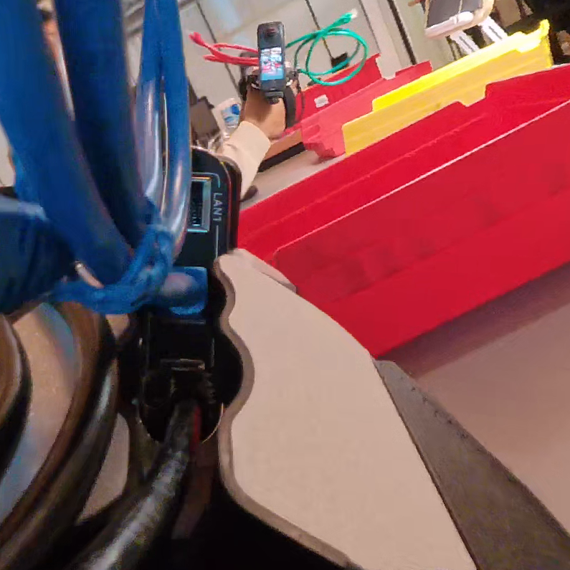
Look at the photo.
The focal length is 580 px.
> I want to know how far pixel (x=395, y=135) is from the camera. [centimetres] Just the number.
58.0
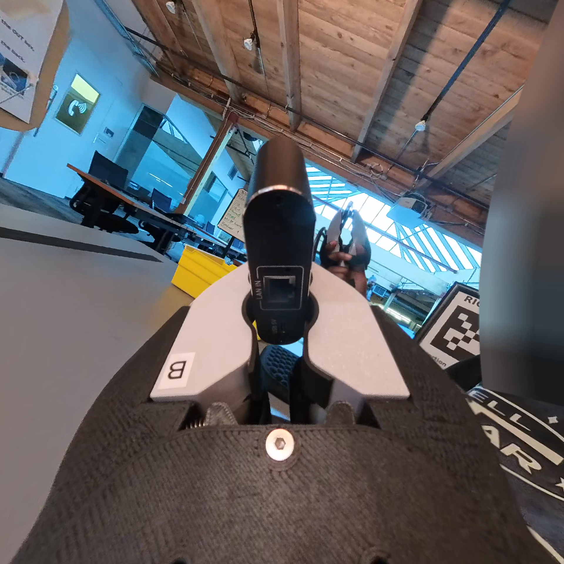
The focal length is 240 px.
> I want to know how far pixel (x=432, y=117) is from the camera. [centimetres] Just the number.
294.1
